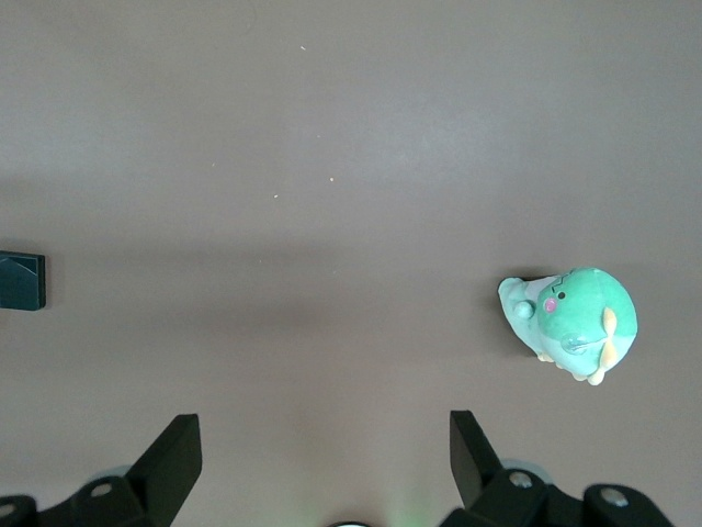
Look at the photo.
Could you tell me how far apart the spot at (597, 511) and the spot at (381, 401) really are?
59.6 cm.

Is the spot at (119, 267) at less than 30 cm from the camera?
Nope.

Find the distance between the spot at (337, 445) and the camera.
68.2 cm.

